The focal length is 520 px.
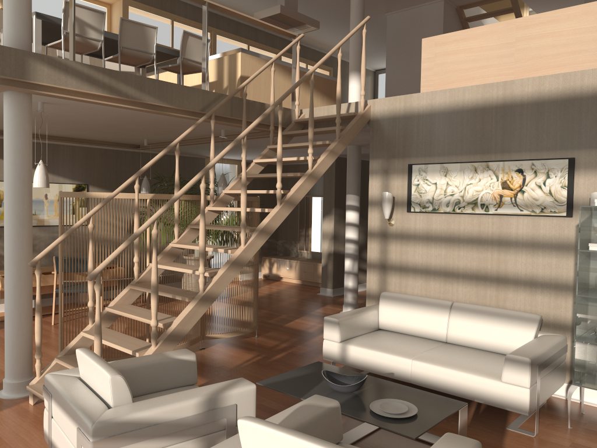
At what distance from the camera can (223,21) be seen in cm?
977

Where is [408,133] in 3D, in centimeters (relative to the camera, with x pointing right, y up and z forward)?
(112, 92, 525)

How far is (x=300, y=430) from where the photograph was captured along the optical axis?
2.35 metres

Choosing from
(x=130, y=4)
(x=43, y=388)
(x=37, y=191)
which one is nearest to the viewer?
(x=43, y=388)

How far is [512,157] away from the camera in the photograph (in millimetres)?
4569

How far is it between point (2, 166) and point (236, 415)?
232 inches

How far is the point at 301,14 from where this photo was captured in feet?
25.5

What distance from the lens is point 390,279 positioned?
17.8 feet

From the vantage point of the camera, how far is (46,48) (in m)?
5.31

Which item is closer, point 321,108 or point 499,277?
point 499,277

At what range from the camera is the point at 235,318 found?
702cm

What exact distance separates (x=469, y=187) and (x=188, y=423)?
337cm

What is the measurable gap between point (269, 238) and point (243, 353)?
5648 millimetres

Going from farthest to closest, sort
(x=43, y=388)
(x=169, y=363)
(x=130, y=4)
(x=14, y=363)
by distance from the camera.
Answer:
(x=130, y=4) > (x=14, y=363) > (x=169, y=363) > (x=43, y=388)

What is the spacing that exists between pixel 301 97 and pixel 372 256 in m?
3.30

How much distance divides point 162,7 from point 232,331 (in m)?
5.77

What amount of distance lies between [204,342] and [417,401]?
2.81 m

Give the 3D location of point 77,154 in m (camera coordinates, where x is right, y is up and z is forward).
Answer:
(-3.33, 1.05, 7.78)

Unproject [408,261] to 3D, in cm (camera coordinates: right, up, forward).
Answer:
(113, -38, 527)

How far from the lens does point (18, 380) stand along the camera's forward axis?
4115 mm

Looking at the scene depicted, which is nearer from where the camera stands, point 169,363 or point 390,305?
point 169,363

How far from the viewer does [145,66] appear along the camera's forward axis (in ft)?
23.1

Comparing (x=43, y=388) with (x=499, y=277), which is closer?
(x=43, y=388)
